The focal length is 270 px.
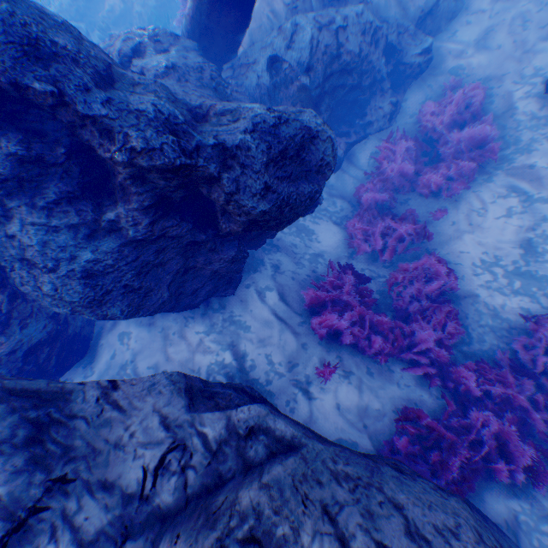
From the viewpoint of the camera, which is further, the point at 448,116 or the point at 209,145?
the point at 448,116

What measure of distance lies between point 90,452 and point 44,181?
3650mm

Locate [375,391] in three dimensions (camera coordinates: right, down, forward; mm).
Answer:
(1852, 2148, 5000)

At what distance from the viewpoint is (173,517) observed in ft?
8.65

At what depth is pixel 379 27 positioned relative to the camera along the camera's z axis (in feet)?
24.4

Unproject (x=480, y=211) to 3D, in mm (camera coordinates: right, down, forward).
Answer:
(5171, -1574, 6852)

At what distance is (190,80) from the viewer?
5.55 meters

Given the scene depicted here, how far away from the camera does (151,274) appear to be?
4.76 meters

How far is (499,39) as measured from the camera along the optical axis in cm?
780

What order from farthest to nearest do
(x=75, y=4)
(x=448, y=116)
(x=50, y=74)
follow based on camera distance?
(x=75, y=4)
(x=448, y=116)
(x=50, y=74)

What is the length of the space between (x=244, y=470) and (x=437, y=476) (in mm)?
2988

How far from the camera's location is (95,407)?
2.87 meters

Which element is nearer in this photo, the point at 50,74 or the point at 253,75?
the point at 50,74

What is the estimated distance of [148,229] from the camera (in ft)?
13.9

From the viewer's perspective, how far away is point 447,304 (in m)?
5.93

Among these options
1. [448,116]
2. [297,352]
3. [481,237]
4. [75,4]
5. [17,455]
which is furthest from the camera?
[75,4]

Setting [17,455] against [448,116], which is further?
[448,116]

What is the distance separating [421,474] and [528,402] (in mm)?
2916

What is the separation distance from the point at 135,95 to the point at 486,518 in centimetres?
764

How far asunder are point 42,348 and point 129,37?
6914 mm

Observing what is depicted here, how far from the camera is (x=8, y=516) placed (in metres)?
2.31

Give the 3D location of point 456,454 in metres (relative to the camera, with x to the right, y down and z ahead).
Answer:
(2.77, 2.73, 4.14)

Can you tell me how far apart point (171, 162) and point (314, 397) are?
14.3ft
